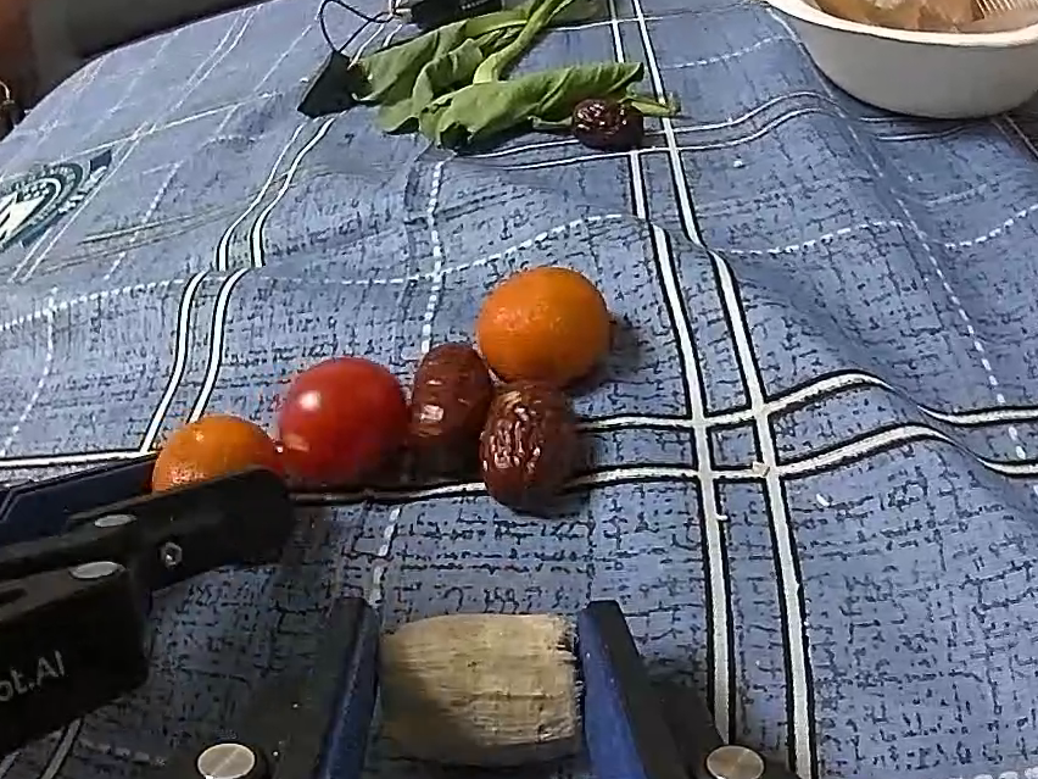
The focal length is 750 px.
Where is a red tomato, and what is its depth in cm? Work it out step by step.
Position in the image: (345, 412)
Endpoints: (279, 421), (407, 421)
Apparent span = 407 - 279 = 128 px
Actual span ≈ 3.0 cm
Distance from the camera = focal length * actual span / apparent span = 750 * 3.0 / 128 = 17.6 cm
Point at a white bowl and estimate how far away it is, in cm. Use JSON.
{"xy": [900, 71], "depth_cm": 21.4}
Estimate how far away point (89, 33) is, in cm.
132.9
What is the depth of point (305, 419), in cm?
16.9
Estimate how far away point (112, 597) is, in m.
0.09
